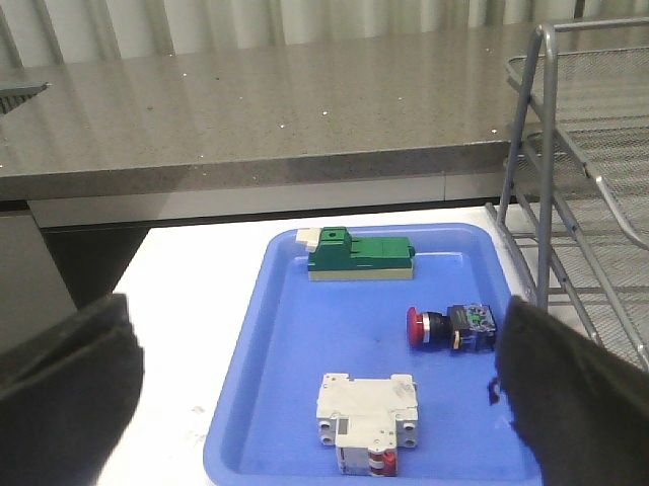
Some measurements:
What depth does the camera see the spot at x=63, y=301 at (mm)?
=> Roughly 807 mm
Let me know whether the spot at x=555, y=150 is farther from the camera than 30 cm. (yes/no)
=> Yes
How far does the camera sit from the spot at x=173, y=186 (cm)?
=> Roughly 68.2 cm
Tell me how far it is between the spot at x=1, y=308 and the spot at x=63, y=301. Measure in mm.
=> Roughly 103 mm
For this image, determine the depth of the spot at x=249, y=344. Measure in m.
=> Roughly 0.460 m
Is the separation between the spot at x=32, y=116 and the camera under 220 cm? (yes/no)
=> Yes
